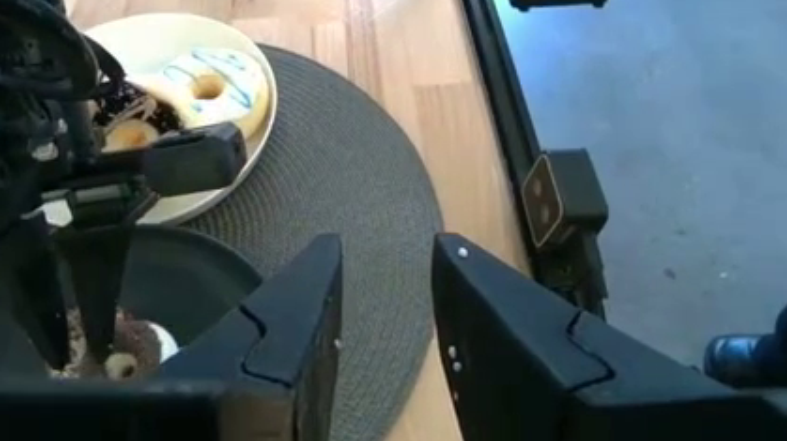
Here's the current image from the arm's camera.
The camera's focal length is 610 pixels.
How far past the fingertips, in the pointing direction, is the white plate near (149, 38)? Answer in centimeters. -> 38.3 cm forward.
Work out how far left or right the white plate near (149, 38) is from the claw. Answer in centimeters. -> 14.2 cm to the left, approximately.
